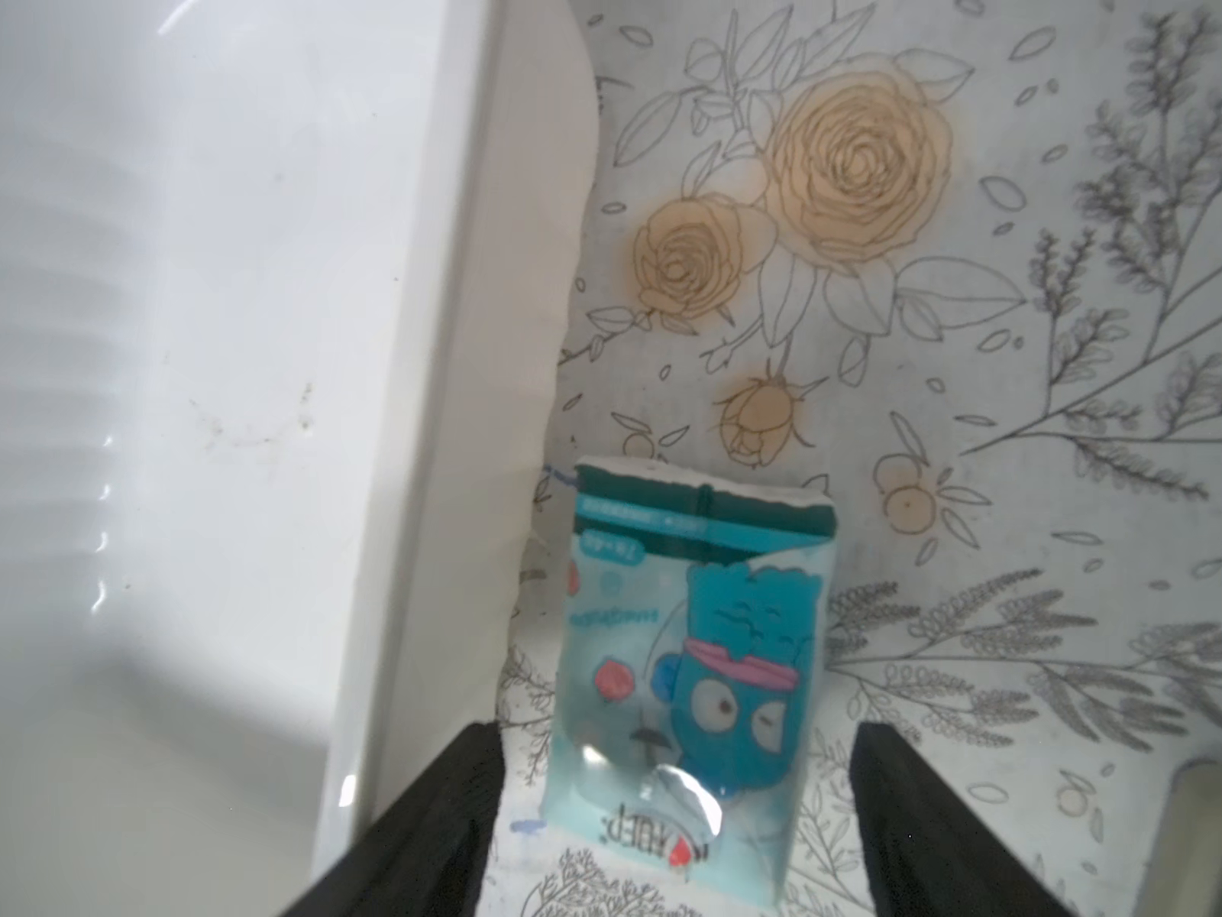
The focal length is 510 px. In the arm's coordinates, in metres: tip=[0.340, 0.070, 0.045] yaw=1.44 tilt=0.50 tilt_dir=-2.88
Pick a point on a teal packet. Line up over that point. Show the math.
Teal packet: at (687, 636)
Spot straight below the gripper: (681, 745)
Offset right in the image ~ 0.000 m
Offset up in the image ~ 0.019 m
Image right, in the arm's axes = (cos(yaw), sin(yaw)) = (cos(1.44), sin(1.44)) = (0.130, 0.991)
Image up, in the arm's axes = (-sin(yaw), cos(yaw)) = (-0.991, 0.130)
Move = offset right * image right + offset up * image up = 0.000 * (0.130, 0.991) + 0.019 * (-0.991, 0.130) = (-0.019, 0.002) m
Target = tip + move = (0.340, 0.070) + (-0.019, 0.002) = (0.321, 0.072) m
Distance to move = sqrt((-0.019)**2 + 0.002**2) = 0.019 m
Already lined up (within 0.02 m)? 0.019 < 0.02, so yes
